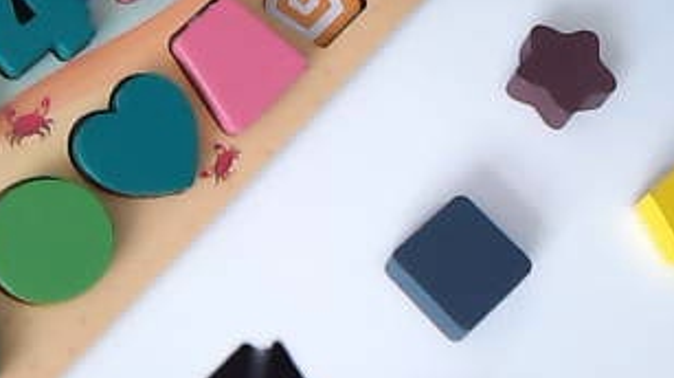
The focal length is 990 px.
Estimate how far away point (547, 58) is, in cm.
31.8
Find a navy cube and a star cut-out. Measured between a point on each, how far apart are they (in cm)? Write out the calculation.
Navy cube: pixel (459, 262), depth ≈ 29.1 cm
Star cut-out: pixel (563, 75), depth ≈ 31.7 cm
Offset in the image plane ≈ 6.8 cm
Depth offset = 31.7 - 29.1 = 2.6 cm
Straight-line distance = √(offset in the image plane² + depth offset²) = √(6.8² + 2.6²) = 7.3 cm
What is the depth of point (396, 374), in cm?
30.0
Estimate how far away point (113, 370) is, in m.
0.285
